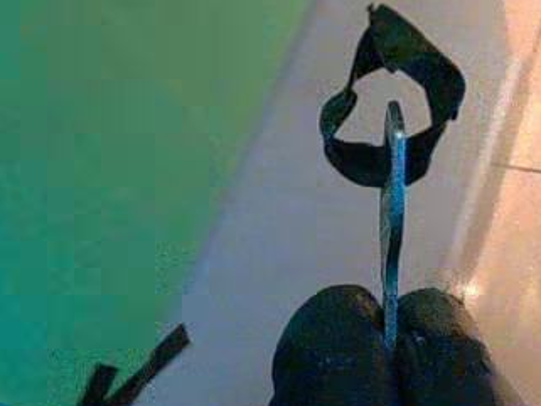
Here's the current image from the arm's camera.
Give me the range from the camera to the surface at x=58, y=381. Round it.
Depth: 0.32 m.

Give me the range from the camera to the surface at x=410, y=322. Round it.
Depth: 0.08 m.

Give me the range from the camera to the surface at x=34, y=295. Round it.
Depth: 0.30 m.

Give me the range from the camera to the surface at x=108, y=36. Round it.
Depth: 0.31 m.

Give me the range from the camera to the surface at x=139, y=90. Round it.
Depth: 0.33 m.

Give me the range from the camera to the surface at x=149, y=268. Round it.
Depth: 0.36 m.

